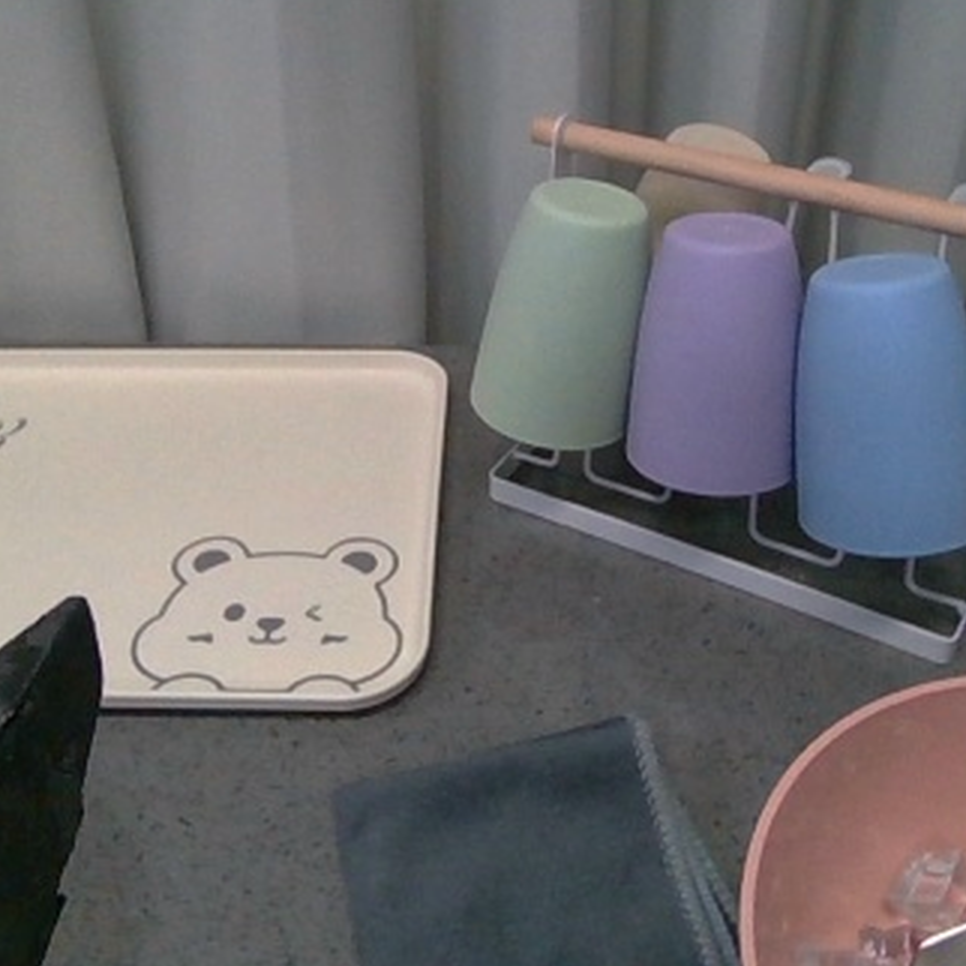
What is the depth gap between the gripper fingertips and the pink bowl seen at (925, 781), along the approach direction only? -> Around 7.1 inches forward.
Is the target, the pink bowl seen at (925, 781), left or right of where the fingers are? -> Easy: right.
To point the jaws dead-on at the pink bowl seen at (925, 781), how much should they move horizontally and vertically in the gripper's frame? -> It's 5.3 inches right and 9.1 inches down.
